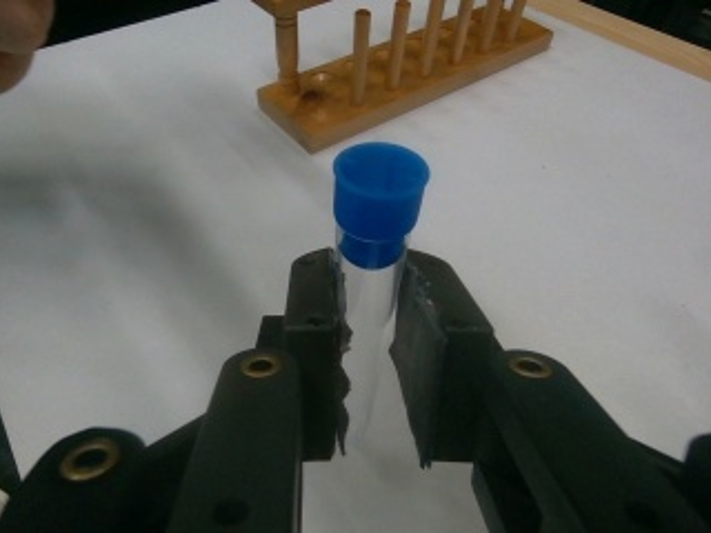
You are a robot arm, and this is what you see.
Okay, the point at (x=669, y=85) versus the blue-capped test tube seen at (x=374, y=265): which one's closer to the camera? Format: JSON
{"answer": "blue-capped test tube seen at (x=374, y=265)"}
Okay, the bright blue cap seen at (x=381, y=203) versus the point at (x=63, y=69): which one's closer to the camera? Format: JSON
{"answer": "bright blue cap seen at (x=381, y=203)"}
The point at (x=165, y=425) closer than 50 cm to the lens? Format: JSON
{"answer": true}
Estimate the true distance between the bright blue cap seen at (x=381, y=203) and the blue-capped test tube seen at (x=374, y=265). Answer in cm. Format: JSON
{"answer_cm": 1.4}
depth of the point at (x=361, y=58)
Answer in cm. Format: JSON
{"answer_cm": 29.8}
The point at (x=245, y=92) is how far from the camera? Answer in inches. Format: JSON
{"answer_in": 14.0}
